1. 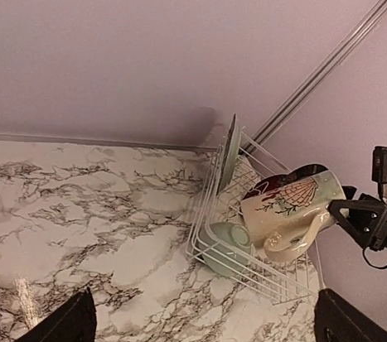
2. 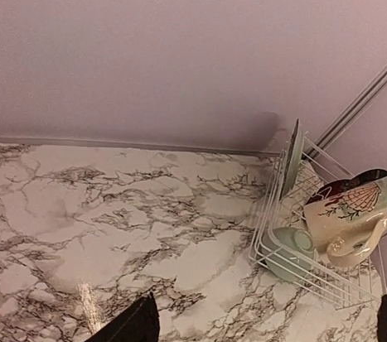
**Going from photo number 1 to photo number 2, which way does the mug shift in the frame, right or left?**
right

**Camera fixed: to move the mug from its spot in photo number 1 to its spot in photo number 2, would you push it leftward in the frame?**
no

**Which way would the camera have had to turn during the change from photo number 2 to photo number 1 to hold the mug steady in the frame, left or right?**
left

